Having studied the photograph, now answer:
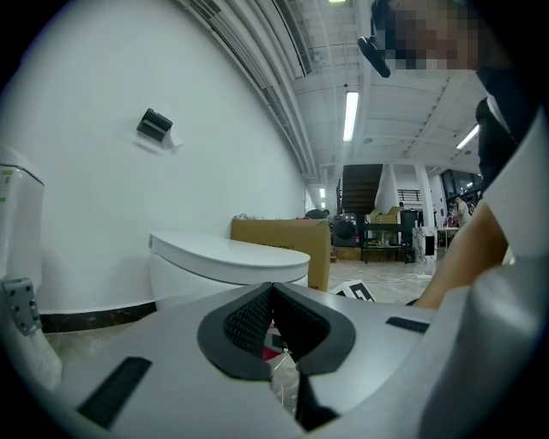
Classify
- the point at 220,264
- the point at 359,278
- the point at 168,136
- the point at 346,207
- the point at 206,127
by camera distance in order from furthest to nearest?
the point at 346,207 → the point at 359,278 → the point at 206,127 → the point at 168,136 → the point at 220,264

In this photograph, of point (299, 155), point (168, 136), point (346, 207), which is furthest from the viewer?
point (346, 207)

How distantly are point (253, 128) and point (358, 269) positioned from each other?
263.8 cm

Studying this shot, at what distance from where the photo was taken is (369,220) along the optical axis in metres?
3.122

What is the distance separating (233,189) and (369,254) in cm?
312.0

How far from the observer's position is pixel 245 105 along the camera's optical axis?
1234mm

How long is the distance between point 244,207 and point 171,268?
1.035 meters

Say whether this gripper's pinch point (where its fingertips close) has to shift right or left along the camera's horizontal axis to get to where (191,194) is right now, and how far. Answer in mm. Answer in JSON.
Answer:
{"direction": "left", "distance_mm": 534}

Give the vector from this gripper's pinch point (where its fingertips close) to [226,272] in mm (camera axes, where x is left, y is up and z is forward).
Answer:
(94, -45, 119)

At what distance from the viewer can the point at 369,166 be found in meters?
3.065

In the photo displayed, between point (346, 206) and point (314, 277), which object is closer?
point (314, 277)

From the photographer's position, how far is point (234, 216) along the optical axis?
3.839 feet

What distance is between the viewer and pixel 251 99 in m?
1.330

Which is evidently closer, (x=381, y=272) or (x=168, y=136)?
(x=168, y=136)

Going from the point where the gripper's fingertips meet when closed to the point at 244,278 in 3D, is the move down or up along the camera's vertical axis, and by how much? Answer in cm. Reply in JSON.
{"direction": "down", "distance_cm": 5.4}

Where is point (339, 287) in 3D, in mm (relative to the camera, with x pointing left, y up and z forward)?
(-79, -78, 131)

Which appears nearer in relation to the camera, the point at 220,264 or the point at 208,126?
the point at 220,264

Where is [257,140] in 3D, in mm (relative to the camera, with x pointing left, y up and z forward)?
(174, 1035, 1515)

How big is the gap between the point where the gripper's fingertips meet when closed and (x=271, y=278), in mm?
139

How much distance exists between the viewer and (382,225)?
2.229 m

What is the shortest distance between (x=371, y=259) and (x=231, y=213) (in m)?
3.126

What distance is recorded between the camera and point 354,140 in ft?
7.795

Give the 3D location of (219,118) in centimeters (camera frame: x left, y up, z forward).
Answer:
(45.2, 88.4, 91.4)

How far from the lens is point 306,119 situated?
216.4 cm

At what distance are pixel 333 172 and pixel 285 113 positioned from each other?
267.4 cm

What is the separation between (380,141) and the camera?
88.25 inches

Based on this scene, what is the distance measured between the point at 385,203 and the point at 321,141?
8.635ft
